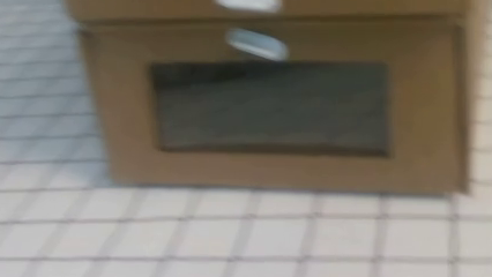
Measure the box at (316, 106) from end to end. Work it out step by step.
Real span ≈ 28.3 cm
Edges: (97, 106), (468, 106)
Span in pixels = 468 - 97 = 371 px
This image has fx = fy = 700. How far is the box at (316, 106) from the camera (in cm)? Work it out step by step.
Distance = focal length · real span / span in pixels = 700 · 28.3 / 371 = 53.4 cm
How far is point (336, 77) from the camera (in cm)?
48.5
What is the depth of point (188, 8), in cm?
47.8
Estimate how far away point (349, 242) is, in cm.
47.9
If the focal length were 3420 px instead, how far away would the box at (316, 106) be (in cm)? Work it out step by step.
Distance = focal length · real span / span in pixels = 3420 · 28.3 / 371 = 260.9 cm
